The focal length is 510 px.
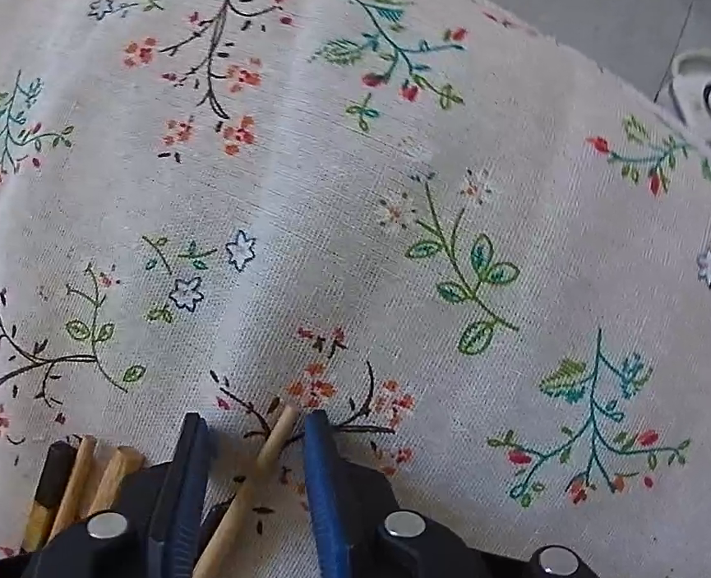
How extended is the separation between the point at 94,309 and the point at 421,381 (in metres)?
0.090

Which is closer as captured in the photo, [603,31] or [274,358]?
[274,358]

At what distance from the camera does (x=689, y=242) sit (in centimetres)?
11.6

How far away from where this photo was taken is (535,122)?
0.122 m

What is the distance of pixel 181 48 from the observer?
13.1cm

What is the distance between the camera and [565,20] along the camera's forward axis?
15.46 inches

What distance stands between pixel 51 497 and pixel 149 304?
65 millimetres

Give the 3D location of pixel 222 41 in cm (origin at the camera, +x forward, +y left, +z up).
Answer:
(13.0, 3.6, 7.2)

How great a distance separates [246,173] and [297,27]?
4.5 cm

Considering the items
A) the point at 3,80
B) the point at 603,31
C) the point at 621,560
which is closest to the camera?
the point at 621,560

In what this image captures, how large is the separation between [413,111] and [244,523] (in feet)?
0.378

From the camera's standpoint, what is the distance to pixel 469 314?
4.76 inches

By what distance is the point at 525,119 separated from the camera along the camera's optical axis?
0.122 meters

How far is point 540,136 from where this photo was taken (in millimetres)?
122

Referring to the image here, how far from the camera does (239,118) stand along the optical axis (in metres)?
0.128

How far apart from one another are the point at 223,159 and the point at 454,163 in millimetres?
60

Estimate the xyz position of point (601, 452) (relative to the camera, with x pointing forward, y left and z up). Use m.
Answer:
(0.114, -0.065, -0.040)

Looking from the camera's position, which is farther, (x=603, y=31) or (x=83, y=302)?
(x=603, y=31)

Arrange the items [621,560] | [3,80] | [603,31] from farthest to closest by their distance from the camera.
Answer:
[603,31], [3,80], [621,560]

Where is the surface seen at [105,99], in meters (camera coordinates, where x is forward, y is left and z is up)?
(0.131, 0.072, 0.058)

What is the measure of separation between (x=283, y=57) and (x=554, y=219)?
0.271 feet

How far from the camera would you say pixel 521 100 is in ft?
0.403
